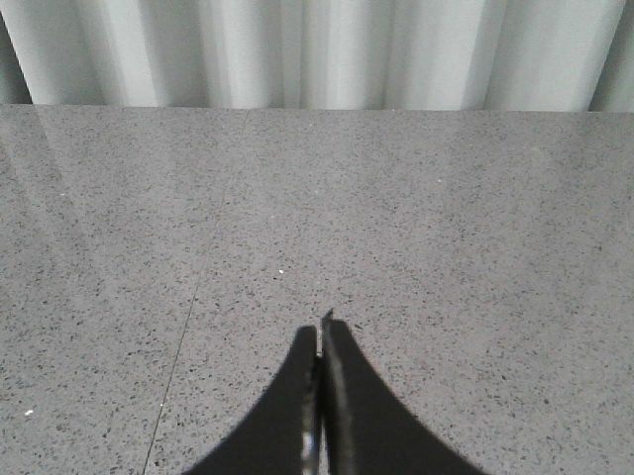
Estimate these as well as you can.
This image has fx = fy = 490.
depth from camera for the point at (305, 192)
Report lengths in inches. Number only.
19.0
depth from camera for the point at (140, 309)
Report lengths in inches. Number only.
14.2
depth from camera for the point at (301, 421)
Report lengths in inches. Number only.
2.9
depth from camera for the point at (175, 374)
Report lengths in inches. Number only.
12.5
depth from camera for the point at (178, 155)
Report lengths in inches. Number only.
21.1
